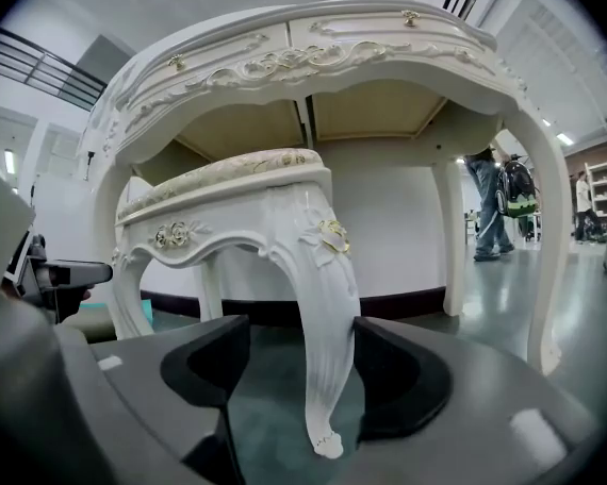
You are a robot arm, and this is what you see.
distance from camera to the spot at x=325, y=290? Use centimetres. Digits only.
10.5
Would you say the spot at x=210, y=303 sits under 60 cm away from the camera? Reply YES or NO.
YES.
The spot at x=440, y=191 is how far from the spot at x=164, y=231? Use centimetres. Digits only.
70.1
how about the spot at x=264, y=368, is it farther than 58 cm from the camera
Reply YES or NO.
NO.
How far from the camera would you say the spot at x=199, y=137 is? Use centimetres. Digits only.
32.2
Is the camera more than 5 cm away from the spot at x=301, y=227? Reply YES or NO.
YES.
